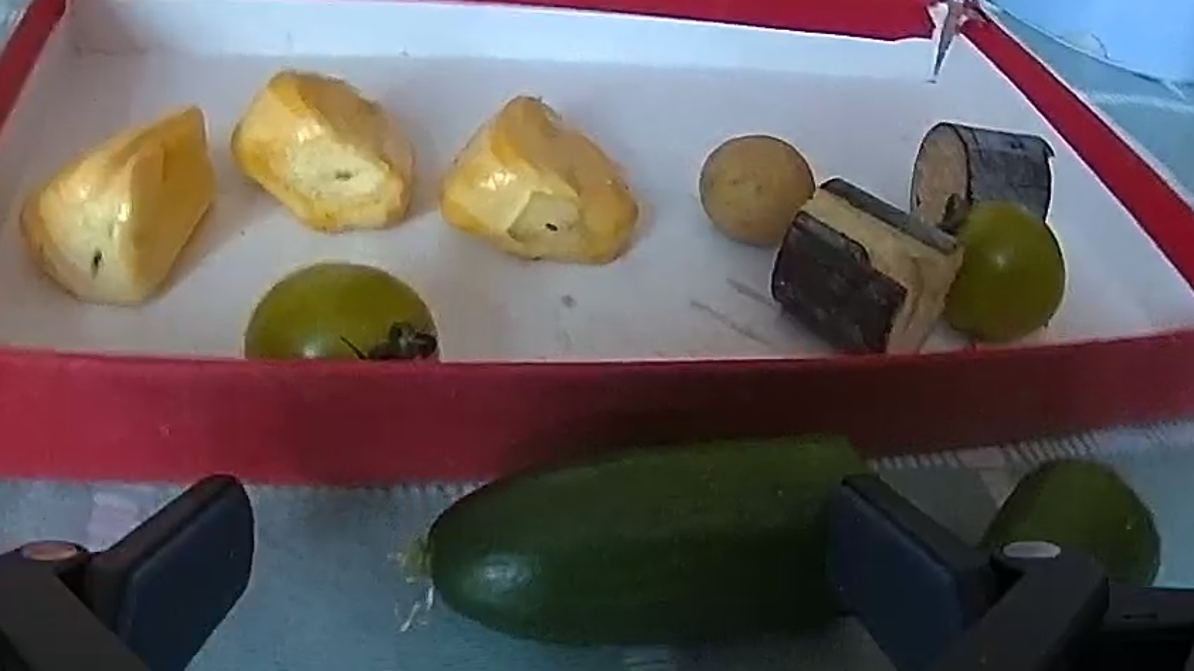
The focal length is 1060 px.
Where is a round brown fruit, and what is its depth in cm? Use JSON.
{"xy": [755, 190], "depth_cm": 26.8}
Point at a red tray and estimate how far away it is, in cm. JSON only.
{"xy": [556, 422], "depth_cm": 18.5}
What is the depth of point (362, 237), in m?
0.25
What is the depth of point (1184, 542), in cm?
20.5
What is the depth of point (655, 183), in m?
0.29
